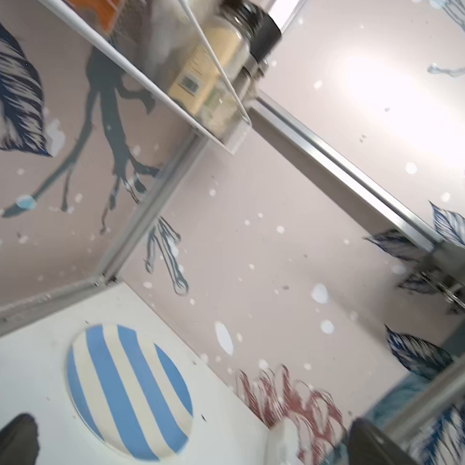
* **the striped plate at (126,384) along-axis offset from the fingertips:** 246mm
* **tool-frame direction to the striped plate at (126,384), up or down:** down
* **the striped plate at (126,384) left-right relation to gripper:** left
